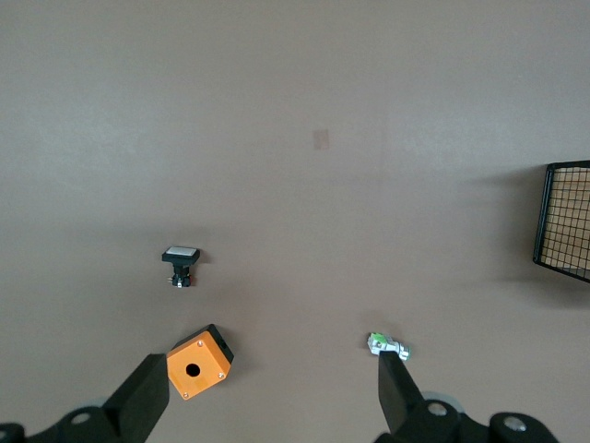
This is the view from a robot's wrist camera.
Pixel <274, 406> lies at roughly 60.8 centimeters from the camera.
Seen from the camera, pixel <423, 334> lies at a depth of 58.3 centimeters.
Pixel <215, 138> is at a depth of 54.9 centimeters.
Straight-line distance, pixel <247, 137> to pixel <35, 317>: 46.9 centimeters.
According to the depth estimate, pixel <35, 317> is 59.7 centimeters from the camera.
